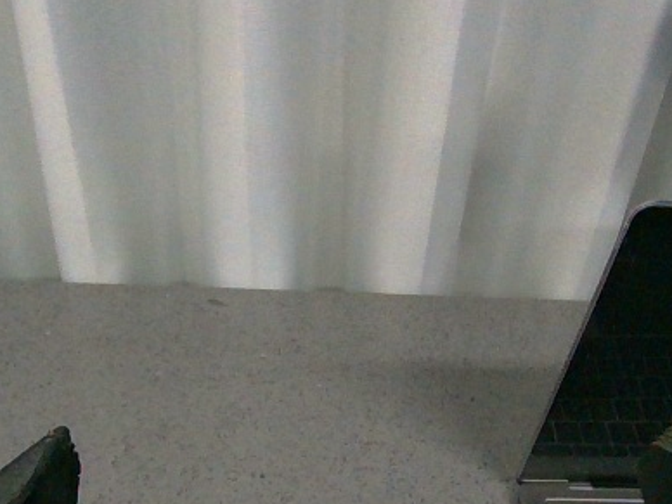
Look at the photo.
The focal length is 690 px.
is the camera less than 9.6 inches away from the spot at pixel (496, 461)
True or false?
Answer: false
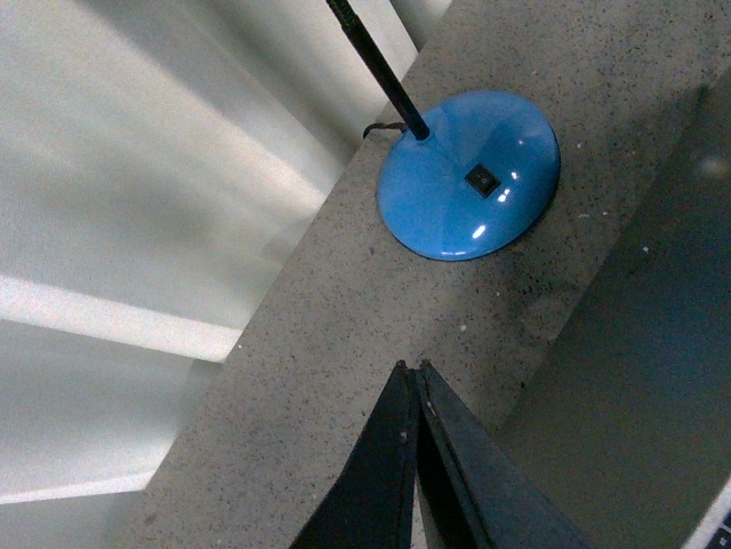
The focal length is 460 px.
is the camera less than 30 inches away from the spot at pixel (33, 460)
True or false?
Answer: true
